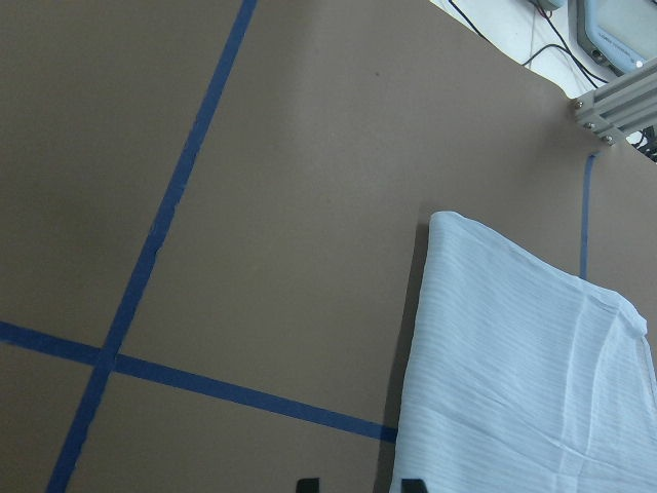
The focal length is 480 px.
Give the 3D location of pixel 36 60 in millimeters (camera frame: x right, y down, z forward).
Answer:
(-175, -113, 284)

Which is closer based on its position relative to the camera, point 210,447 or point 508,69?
point 210,447

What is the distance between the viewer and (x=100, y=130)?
0.293 metres

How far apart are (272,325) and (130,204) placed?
0.117m

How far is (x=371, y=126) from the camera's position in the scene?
1.302ft

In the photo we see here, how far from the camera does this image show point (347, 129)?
0.384 m

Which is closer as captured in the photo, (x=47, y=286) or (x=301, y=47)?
(x=47, y=286)

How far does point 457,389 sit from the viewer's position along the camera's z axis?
375mm

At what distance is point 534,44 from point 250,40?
0.537m

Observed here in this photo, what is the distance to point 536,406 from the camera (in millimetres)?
412

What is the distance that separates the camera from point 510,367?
0.409m

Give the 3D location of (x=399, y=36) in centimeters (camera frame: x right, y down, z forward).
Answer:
(6.5, -19.5, 43.8)

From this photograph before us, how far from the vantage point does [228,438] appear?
28.7cm

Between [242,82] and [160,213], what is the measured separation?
0.388 ft

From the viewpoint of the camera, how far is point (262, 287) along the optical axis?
320 millimetres

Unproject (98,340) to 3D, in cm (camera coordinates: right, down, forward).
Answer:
(-12.9, 5.1, 26.6)

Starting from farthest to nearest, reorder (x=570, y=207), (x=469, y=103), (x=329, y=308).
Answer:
(x=570, y=207)
(x=469, y=103)
(x=329, y=308)

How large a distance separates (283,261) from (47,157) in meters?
0.155

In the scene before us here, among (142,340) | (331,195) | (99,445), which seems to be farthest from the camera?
(331,195)

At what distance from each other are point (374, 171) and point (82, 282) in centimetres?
22.7

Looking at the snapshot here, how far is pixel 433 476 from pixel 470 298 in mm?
144

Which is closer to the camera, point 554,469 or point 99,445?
point 99,445

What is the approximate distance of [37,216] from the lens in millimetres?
266
